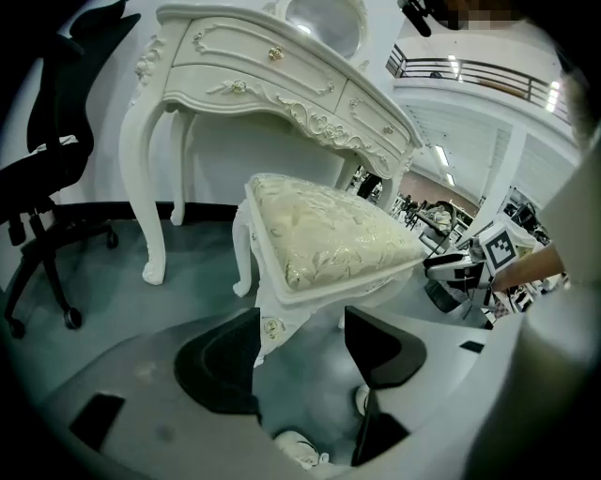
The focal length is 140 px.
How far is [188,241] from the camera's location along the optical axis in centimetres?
55.3

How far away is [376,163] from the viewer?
444mm

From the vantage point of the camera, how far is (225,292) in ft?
1.49

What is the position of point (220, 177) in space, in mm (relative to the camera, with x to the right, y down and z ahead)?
(-426, -320, 626)

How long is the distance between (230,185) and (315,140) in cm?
53.4

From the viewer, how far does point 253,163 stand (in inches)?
25.80

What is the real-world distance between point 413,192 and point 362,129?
23.303 feet

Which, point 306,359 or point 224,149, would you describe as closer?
point 306,359

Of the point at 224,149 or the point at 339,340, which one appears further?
the point at 224,149

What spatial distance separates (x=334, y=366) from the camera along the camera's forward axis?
0.36 m

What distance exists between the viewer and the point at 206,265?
50.2 cm

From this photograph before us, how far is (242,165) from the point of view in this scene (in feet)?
2.10

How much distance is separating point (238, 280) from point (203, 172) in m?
0.55

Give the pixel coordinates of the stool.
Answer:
(329,235)

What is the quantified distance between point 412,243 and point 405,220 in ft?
19.24

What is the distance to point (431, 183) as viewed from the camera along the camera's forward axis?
4.58 metres

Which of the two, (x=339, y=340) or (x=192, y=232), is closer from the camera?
(x=339, y=340)

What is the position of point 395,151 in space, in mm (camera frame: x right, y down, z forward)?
(348, -339, 431)
